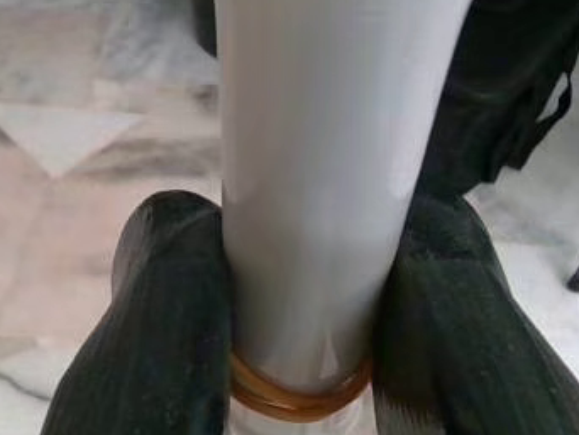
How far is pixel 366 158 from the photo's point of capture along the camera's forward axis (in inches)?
2.59

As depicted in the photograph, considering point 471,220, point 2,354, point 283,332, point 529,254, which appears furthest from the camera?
point 529,254

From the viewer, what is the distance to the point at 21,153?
3.721 feet

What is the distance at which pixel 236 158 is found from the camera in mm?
70

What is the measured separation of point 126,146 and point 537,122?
0.725 metres

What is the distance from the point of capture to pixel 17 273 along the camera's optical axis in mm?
981

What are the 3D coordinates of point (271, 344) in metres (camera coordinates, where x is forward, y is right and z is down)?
(0.085, -0.002, 0.015)

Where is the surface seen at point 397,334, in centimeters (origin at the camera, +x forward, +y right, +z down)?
(7.9, 1.2, 1.3)

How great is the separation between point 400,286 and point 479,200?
1.146 meters

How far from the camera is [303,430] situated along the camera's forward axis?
0.311 ft

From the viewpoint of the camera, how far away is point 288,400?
9.0cm

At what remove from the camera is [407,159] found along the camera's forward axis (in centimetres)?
7.0

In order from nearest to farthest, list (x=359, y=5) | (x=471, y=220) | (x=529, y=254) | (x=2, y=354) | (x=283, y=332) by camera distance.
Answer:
(x=359, y=5), (x=283, y=332), (x=471, y=220), (x=2, y=354), (x=529, y=254)

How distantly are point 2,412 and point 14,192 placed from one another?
0.371 metres

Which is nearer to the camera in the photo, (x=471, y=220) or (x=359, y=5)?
(x=359, y=5)

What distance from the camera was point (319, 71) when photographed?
0.197 ft

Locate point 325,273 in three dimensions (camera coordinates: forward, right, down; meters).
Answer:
(0.075, 0.004, 0.006)

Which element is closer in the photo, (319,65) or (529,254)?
(319,65)

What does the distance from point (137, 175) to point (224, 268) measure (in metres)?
1.077

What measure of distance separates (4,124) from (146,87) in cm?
26.5

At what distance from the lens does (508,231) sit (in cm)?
114.4

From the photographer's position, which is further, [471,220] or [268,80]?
[471,220]
